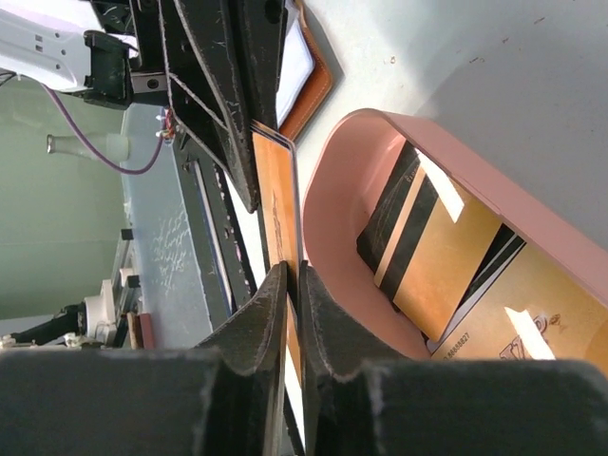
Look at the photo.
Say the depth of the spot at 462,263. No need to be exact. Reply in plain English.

Measured from the camera, the spot at 462,263 is 0.19m away.

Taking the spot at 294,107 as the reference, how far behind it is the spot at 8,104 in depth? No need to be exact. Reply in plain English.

The camera's distance to the spot at 8,104 is greater than its distance to the spot at 294,107 by 0.95m.

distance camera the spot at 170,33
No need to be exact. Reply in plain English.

In this image, the depth of the spot at 170,33 is roughly 0.18m.

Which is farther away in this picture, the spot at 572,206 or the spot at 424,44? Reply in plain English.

Of the spot at 572,206 and the spot at 424,44, the one farther from the camera is the spot at 424,44.

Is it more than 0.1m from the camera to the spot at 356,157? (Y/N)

Y.

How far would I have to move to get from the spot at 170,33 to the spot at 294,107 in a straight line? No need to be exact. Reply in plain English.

The distance from the spot at 170,33 to the spot at 294,107 is 0.15m.

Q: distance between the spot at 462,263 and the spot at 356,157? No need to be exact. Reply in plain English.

Taking depth into account, the spot at 462,263 and the spot at 356,157 are 0.09m apart.

